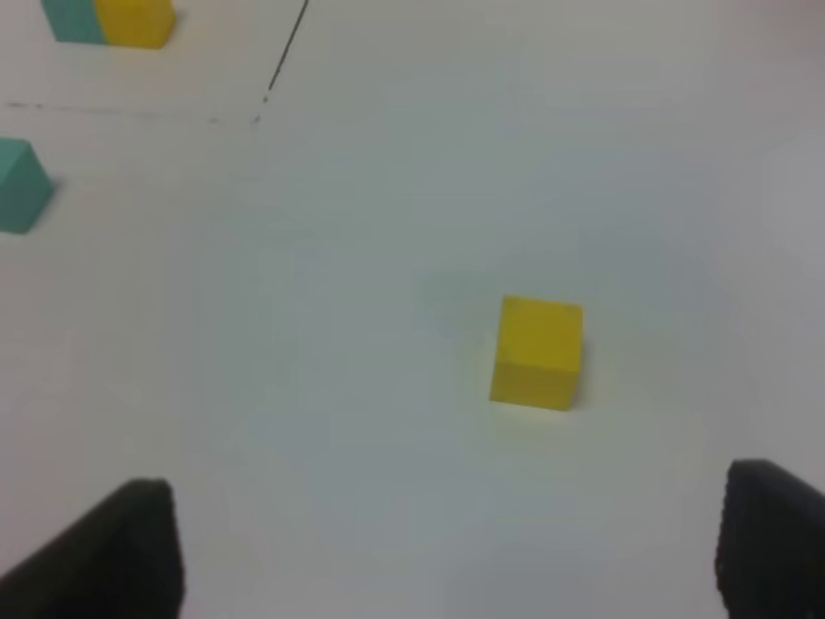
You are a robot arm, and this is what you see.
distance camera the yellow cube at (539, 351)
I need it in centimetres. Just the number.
38.0
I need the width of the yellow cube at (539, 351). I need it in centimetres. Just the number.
4.1
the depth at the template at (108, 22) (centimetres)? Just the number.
56.8
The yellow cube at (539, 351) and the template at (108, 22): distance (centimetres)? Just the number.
40.5
